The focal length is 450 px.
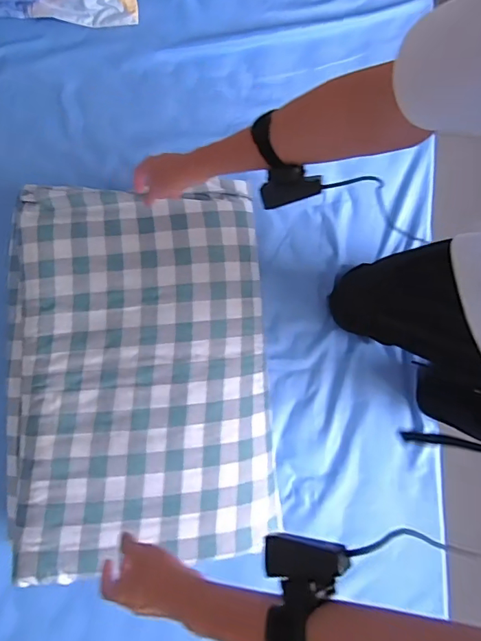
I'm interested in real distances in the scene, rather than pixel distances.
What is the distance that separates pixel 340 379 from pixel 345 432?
0.093 m

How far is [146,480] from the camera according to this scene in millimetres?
710

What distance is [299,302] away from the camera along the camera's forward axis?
36.22 inches

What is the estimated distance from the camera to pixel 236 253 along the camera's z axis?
2.475ft

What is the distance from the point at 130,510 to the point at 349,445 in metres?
0.423

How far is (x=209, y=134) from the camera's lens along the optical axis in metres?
0.849

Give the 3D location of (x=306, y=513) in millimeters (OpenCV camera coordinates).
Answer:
(107, 317, 912)

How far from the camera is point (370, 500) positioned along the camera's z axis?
36.61 inches

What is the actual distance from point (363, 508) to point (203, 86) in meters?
0.858

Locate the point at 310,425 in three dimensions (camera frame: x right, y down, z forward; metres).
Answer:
(0.121, 0.174, 0.918)

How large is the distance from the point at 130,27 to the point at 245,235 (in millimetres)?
525

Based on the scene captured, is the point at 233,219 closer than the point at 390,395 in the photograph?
Yes

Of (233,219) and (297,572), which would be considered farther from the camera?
(233,219)

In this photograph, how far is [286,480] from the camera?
0.901 metres

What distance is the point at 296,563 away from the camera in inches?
17.64

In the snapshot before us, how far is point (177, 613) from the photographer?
501mm

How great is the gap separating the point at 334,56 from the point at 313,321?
55.5 centimetres

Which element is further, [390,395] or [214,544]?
[390,395]

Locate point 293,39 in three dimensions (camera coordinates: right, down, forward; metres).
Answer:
(0.115, -0.603, 0.854)

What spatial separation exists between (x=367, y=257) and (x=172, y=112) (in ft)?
1.615

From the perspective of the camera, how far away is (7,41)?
77.8cm

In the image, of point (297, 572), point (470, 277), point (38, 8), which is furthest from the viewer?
point (38, 8)

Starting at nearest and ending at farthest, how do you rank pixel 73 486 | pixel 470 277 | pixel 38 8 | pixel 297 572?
pixel 297 572, pixel 470 277, pixel 73 486, pixel 38 8
